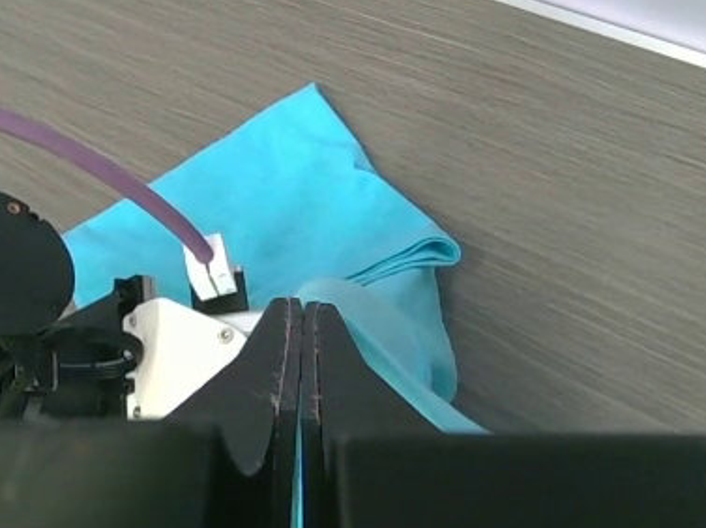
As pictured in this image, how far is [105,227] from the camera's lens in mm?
505

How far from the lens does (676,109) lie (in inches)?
17.05

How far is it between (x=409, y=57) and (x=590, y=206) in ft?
0.511

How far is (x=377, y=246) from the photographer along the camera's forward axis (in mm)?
449

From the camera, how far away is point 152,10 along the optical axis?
0.555 m

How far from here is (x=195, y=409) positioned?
0.089 meters

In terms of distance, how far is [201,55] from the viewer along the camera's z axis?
0.531m

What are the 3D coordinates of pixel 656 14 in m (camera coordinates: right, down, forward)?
(0.182, -0.150, 0.440)

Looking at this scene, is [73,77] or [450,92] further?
[73,77]

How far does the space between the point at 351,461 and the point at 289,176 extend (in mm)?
450

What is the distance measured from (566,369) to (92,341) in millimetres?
253

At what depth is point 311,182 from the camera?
0.476 m

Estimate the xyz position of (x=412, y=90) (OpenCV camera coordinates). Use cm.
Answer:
(3.9, -11.4, 48.0)

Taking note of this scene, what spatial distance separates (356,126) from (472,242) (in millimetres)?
112

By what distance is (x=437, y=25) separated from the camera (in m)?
0.488

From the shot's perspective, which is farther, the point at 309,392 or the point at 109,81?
the point at 109,81

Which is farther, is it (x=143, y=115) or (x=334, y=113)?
(x=143, y=115)

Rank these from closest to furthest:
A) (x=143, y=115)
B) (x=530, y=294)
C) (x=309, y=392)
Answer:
(x=309, y=392) < (x=530, y=294) < (x=143, y=115)

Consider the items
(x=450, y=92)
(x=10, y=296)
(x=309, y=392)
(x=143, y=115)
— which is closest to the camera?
(x=309, y=392)

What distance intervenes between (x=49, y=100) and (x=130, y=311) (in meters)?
0.318

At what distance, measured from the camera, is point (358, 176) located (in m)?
0.467

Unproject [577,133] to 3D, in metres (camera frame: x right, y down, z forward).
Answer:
(0.135, -0.079, 0.444)

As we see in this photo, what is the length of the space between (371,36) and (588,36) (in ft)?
0.464
